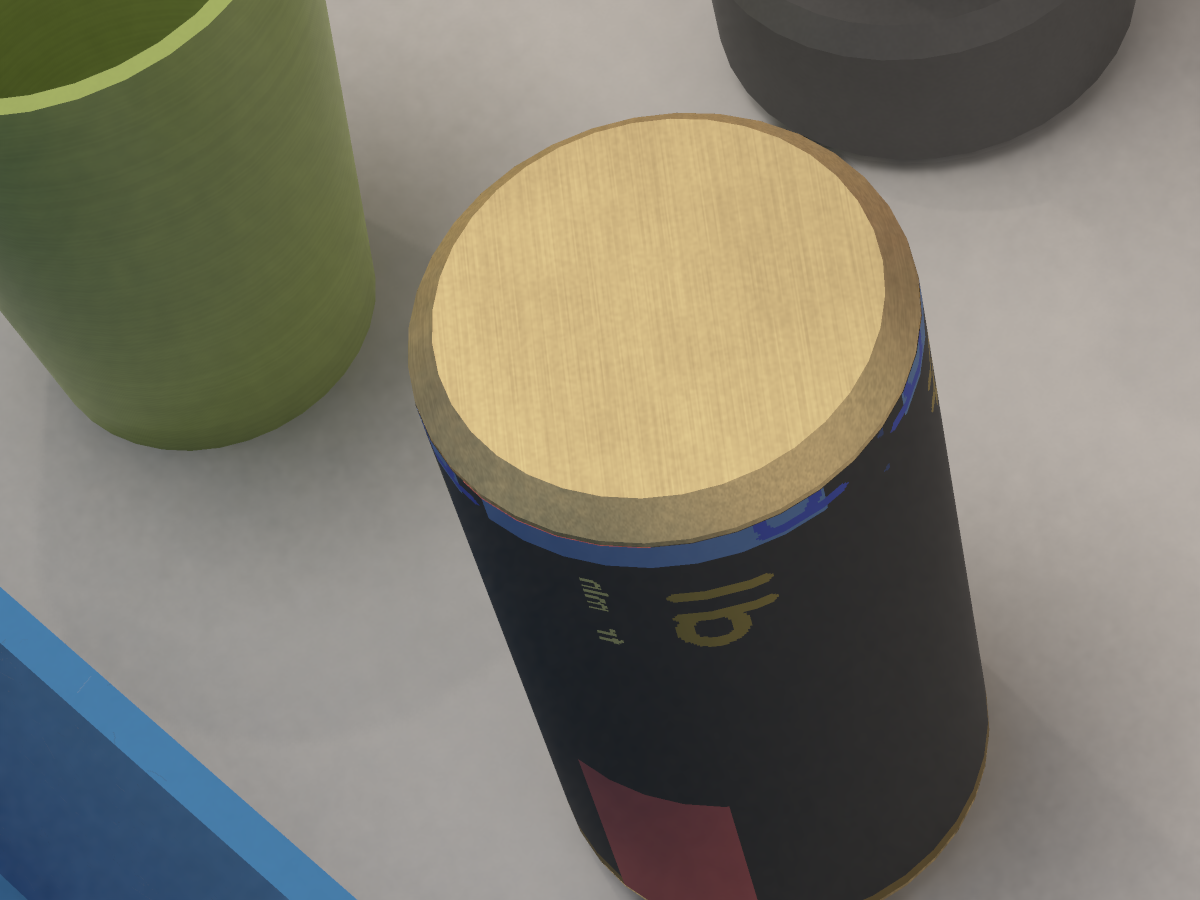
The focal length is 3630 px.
- Please report the distance between the lens and the can located at [712, 505].
- about 0.443 m
- Give the depth of the spot at [409, 407] relative to the camera.
- about 0.606 m
- How far does the camera sit from the spot at [887, 718]?
- about 0.499 m
